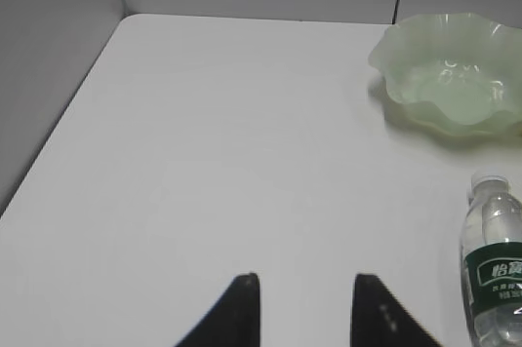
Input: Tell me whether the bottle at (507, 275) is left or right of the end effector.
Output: Right
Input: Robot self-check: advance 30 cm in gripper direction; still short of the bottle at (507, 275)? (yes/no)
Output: No
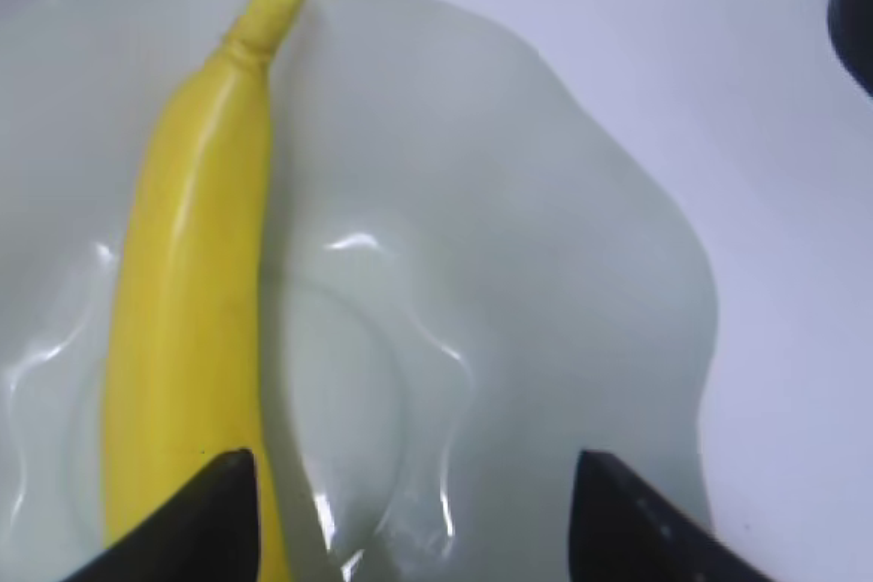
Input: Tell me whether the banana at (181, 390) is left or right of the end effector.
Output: Left
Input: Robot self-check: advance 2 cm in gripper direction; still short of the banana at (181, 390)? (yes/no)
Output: Yes
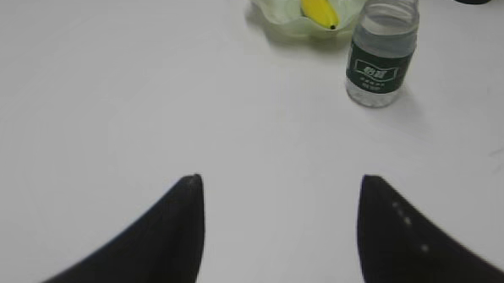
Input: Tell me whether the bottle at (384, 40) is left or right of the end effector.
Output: Right
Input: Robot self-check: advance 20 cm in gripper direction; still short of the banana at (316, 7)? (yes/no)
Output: Yes
